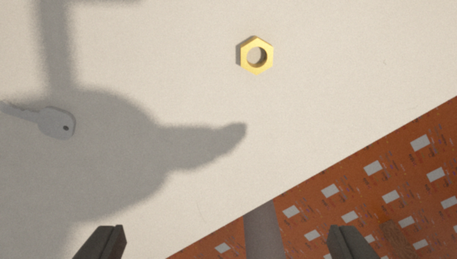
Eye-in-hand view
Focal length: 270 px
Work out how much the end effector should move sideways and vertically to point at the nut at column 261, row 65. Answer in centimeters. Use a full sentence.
Aligning the claw with the nut at column 261, row 65 in the gripper's own frame takes 2.1 cm right and 3.4 cm up.
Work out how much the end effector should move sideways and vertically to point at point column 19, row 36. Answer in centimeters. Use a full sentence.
Aligning the claw with point column 19, row 36 in the gripper's own frame takes 12.6 cm left and 5.0 cm up.
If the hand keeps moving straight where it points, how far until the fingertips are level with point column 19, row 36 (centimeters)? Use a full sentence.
Measured along the approach axis, the fingertips are short of point column 19, row 36 by 10.4 cm.
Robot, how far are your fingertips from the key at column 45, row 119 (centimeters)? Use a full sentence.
Distance from the claw tips to the key at column 45, row 119 is estimated at 16.0 cm.
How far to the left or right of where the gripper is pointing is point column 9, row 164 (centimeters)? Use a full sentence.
Compared with the fingertips, point column 9, row 164 sits off to the side by 16.8 cm left.
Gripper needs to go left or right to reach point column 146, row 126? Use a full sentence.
To center on point column 146, row 126, the arm must translate left.
